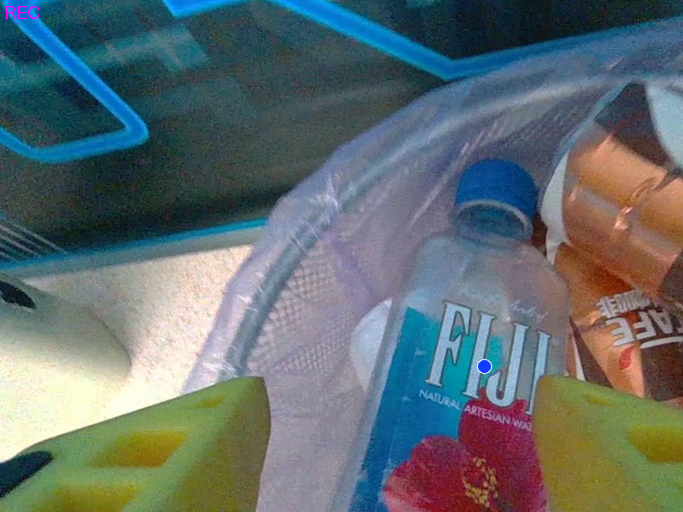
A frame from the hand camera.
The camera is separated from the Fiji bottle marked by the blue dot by 13 centimetres.
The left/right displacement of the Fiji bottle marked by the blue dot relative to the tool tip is 2 centimetres to the right.
